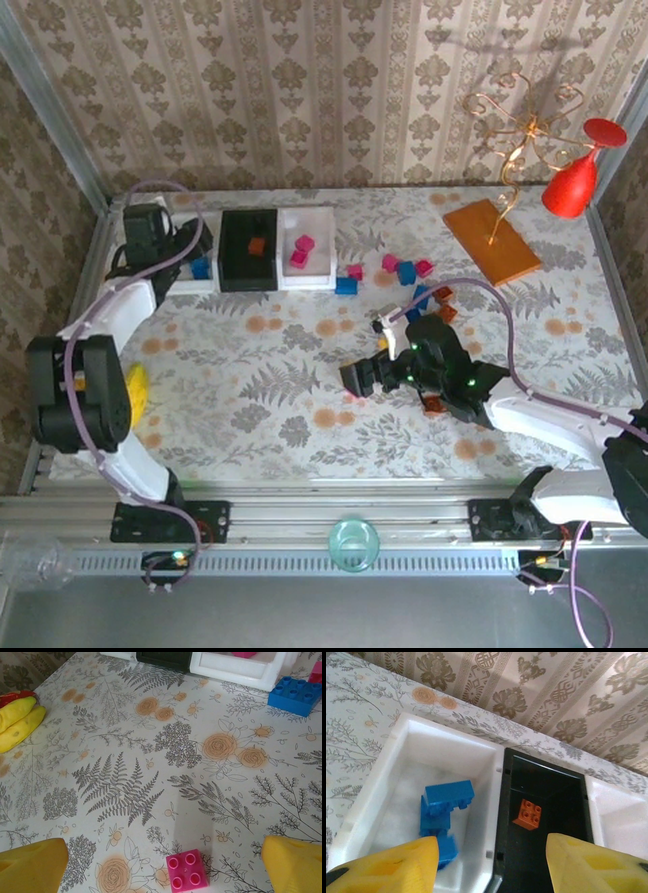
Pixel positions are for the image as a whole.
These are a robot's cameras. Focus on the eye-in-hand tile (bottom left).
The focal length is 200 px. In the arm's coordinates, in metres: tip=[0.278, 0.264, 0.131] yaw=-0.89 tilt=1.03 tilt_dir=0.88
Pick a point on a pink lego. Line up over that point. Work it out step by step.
Pink lego: at (186, 871)
Going straight down, the gripper lands at: (199, 867)
Gap right in the picture ≈ -0.010 m
Gap up in the picture ≈ -0.002 m
Picture right, in the arm's axes = (cos(yaw), sin(yaw)) = (cos(-0.89), sin(-0.89)) = (0.629, -0.777)
Picture up, in the arm's axes = (-sin(yaw), cos(yaw)) = (0.777, 0.629)
Move = gap right · picture right + gap up · picture up = -0.010 · (0.629, -0.777) + (-0.002) · (0.777, 0.629) = (-0.008, 0.007) m
Target = tip + move = (0.278, 0.264) + (-0.008, 0.007) = (0.270, 0.271) m
Distance to move = √((-0.008)² + 0.007²) = 0.011 m
Already lined up (within 0.02 m)? 0.011 < 0.02, so yes
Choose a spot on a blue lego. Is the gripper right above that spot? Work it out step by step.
Blue lego: at (296, 694)
Going straight down, the gripper lands at: (199, 867)
Gap right in the picture ≈ 0.132 m
Gap up in the picture ≈ 0.169 m
Picture right, in the arm's axes = (cos(yaw), sin(yaw)) = (cos(-0.89), sin(-0.89)) = (0.629, -0.777)
Picture up, in the arm's axes = (-sin(yaw), cos(yaw)) = (0.777, 0.629)
Move = gap right · picture right + gap up · picture up = 0.132 · (0.629, -0.777) + 0.169 · (0.777, 0.629) = (0.214, 0.004) m
Target = tip + move = (0.278, 0.264) + (0.214, 0.004) = (0.492, 0.268) m
Distance to move = √(0.214² + 0.004²) = 0.214 m
Lined up (within 0.02 m)? 0.214 ≥ 0.02, so no
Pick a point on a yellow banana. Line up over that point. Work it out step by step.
Yellow banana: at (16, 718)
Going straight down, the gripper lands at: (199, 867)
Gap right in the picture ≈ -0.313 m
Gap up in the picture ≈ 0.269 m
Picture right, in the arm's axes = (cos(yaw), sin(yaw)) = (cos(-0.89), sin(-0.89)) = (0.629, -0.777)
Picture up, in the arm's axes = (-sin(yaw), cos(yaw)) = (0.777, 0.629)
Move = gap right · picture right + gap up · picture up = -0.313 · (0.629, -0.777) + 0.269 · (0.777, 0.629) = (0.012, 0.412) m
Target = tip + move = (0.278, 0.264) + (0.012, 0.412) = (0.290, 0.676) m
Distance to move = √(0.012² + 0.412²) = 0.412 m
Already lined up (within 0.02 m)? 0.412 ≥ 0.02, so no
